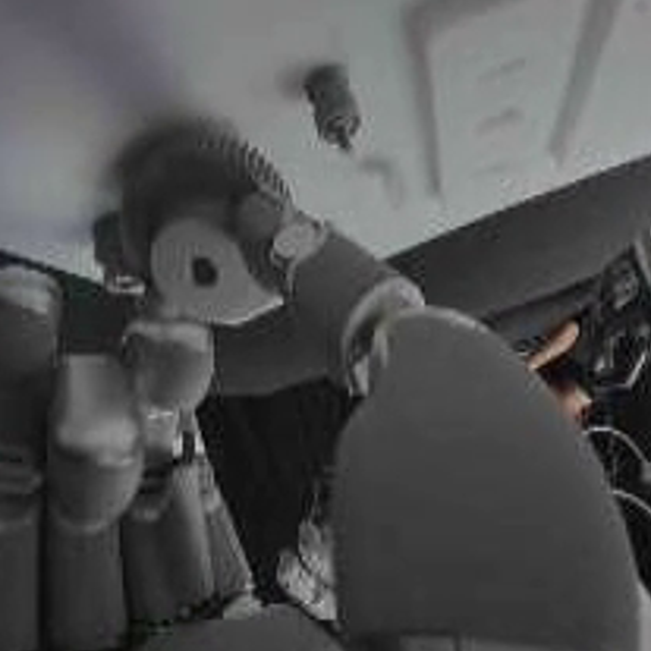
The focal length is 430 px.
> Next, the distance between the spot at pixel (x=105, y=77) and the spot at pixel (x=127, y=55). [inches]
0.3 inches.
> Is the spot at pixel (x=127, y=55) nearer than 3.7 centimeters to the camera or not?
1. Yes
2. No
2
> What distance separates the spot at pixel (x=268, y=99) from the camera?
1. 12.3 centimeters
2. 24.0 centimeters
1
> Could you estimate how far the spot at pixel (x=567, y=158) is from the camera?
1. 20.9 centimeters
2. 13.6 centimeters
1
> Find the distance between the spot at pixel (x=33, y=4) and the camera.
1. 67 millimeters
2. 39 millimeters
1
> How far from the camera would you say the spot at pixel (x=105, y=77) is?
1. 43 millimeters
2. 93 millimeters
2
